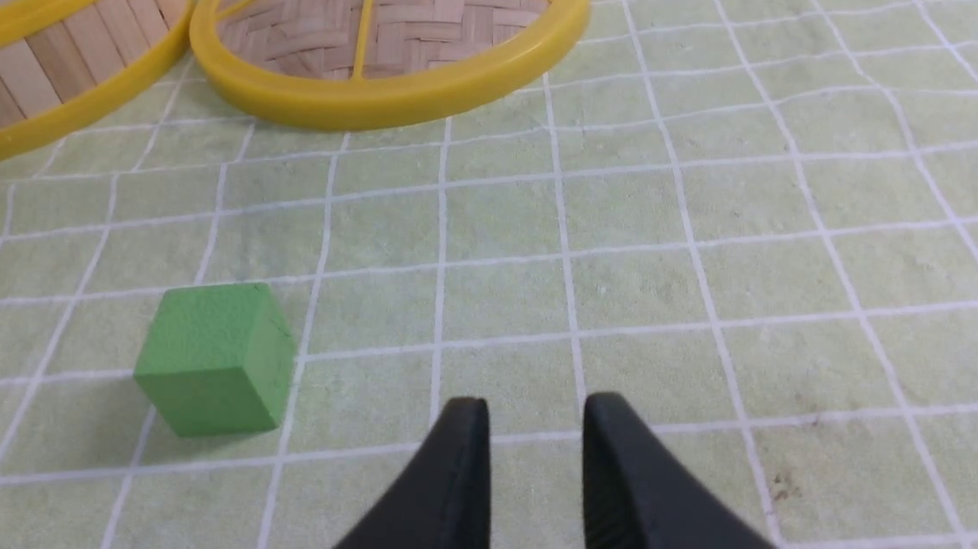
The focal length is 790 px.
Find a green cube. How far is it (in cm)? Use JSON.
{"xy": [215, 359], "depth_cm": 23.7}
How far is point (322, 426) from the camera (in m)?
0.258
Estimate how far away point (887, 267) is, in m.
0.280
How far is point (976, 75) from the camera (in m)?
0.354
